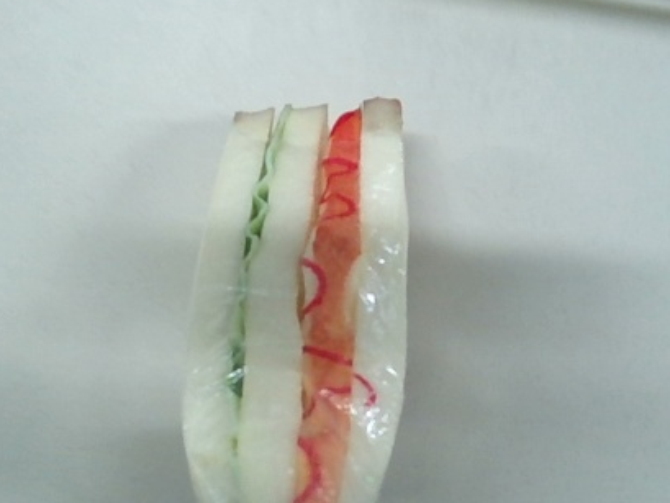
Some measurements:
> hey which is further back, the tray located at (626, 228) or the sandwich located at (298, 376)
tray
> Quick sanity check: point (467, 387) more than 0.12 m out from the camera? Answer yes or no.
yes
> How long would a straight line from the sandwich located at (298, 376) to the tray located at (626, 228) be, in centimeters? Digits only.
15.4
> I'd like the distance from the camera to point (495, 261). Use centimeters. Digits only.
22.8
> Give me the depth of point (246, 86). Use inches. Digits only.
8.4
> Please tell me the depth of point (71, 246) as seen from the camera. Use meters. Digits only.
0.220
